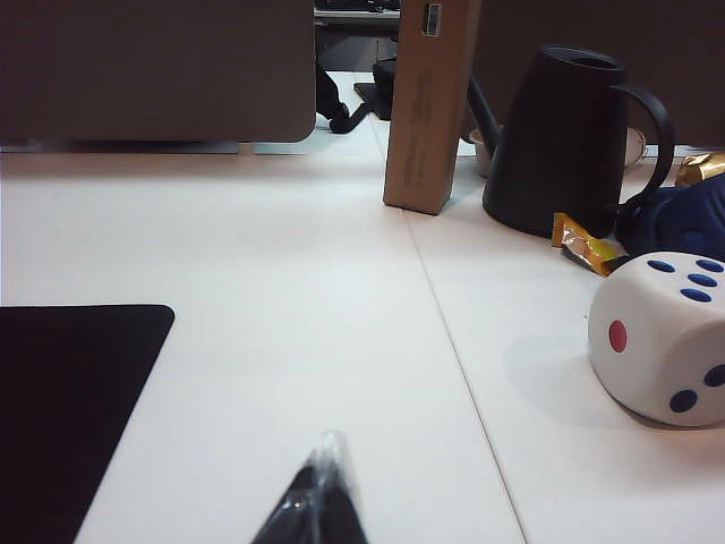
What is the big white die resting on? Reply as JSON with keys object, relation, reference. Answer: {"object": "big white die", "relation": "on", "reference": "white table"}
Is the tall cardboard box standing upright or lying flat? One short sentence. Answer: The tall cardboard box is standing upright.
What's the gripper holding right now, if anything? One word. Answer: Nothing
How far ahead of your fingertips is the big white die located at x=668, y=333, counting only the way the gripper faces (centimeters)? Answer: 16.2
